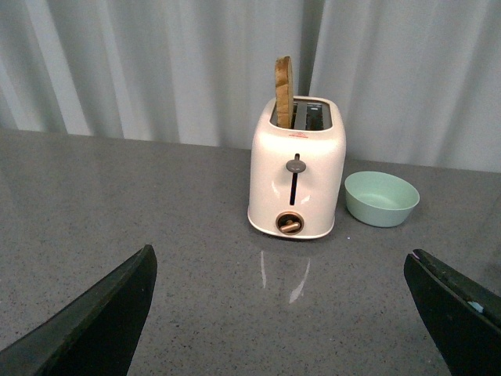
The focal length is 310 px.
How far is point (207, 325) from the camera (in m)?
0.35
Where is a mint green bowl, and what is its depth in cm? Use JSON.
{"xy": [381, 199], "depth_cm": 57.1}
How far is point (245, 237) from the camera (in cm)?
47.6
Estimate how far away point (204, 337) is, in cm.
33.5
